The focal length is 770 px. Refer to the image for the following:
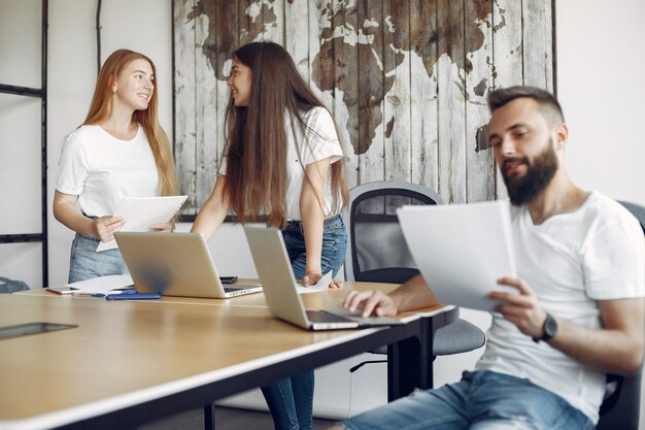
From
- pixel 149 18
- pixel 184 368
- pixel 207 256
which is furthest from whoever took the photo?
pixel 149 18

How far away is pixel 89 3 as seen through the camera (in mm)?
4254

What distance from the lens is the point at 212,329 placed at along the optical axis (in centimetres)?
152

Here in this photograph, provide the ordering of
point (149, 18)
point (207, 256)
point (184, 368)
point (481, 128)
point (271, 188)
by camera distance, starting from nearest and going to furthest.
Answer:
point (184, 368), point (207, 256), point (271, 188), point (481, 128), point (149, 18)

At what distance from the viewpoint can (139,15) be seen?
407cm

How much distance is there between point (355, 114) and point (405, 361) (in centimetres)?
183

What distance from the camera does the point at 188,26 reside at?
3.89m

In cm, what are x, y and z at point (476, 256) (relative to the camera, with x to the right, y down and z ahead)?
(25, 7, 124)

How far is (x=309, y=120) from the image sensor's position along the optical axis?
2.50 metres

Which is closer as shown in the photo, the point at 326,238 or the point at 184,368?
the point at 184,368

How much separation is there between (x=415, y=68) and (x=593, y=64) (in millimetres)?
731

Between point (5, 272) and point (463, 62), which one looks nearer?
point (463, 62)

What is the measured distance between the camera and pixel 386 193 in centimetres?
300

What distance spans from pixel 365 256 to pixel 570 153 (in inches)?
36.3

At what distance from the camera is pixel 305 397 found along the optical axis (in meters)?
2.48

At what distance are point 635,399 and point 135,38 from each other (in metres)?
3.32

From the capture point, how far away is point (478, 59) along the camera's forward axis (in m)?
3.20

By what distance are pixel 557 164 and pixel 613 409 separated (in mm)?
491

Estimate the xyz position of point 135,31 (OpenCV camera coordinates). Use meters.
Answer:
(-1.00, -0.98, 4.09)

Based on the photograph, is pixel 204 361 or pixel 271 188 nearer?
pixel 204 361

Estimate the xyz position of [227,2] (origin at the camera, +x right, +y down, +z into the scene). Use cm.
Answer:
(-47, -105, 379)

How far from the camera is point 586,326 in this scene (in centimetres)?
145

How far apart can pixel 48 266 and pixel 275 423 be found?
2.37m
